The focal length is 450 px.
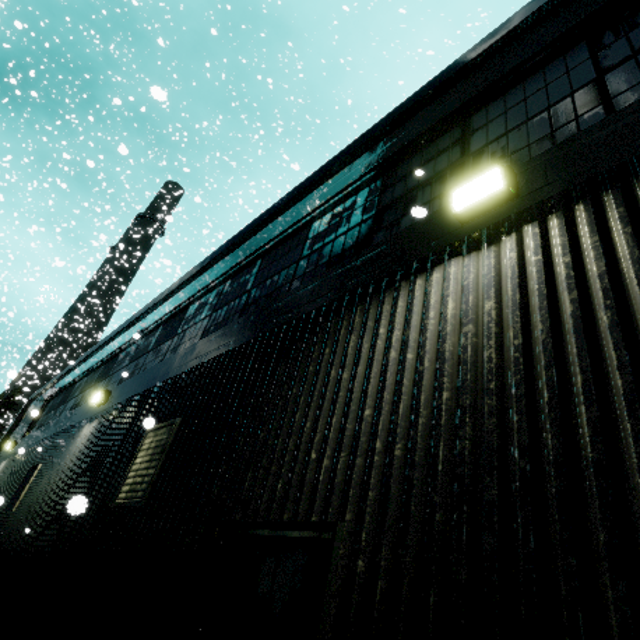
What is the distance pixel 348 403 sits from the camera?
3.39m

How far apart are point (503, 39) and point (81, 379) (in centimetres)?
1447

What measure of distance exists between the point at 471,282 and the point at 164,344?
24.2ft

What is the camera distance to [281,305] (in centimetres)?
528

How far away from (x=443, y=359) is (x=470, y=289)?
0.52m

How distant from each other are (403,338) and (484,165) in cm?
182

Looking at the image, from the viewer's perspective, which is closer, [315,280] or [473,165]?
[473,165]

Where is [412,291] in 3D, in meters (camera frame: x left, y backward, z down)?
(-0.74, -3.45, -0.23)

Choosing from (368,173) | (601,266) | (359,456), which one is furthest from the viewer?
(368,173)

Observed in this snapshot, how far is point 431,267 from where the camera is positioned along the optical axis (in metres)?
3.42

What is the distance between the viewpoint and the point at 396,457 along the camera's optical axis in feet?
9.08

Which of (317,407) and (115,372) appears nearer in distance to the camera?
(317,407)

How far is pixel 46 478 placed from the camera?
32.4 ft

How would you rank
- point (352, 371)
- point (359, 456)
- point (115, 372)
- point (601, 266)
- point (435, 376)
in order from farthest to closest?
1. point (115, 372)
2. point (352, 371)
3. point (359, 456)
4. point (435, 376)
5. point (601, 266)

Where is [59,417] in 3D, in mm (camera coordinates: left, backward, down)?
(7431, -13781, 2710)

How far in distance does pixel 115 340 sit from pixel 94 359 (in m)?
1.45

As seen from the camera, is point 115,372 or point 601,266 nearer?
point 601,266

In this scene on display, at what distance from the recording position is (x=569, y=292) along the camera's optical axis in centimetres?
235

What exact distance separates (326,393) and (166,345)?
598 centimetres

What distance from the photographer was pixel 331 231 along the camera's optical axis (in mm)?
5654

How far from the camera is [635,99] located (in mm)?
2806

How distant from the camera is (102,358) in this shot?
1277 cm

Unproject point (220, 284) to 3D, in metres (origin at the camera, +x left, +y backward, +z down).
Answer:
(1.79, -8.26, -0.68)
